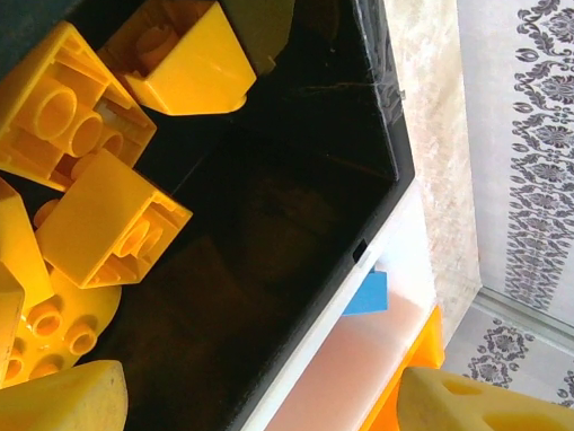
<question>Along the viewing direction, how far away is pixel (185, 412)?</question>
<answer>~129 millimeters</answer>
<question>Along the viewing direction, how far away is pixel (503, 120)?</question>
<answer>~402 millimeters</answer>
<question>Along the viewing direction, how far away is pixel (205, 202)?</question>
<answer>~168 millimeters</answer>
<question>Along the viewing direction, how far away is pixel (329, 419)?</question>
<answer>~230 millimeters</answer>
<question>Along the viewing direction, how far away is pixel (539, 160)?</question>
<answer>~426 millimeters</answer>
